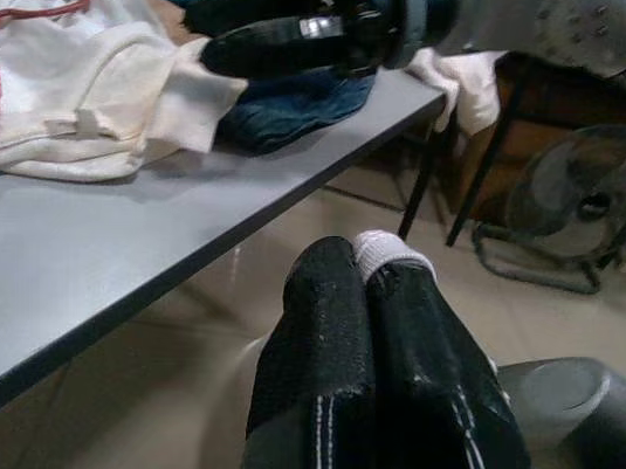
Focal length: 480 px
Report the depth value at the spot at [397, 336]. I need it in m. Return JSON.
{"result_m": 0.065}
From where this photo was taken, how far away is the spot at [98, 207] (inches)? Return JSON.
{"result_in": 10.6}
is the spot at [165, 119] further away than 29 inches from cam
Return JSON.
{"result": false}
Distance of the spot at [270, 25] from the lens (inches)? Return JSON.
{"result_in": 9.0}
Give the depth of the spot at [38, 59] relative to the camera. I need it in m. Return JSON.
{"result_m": 0.351}
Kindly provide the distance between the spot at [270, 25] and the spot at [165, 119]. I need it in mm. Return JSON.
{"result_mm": 111}
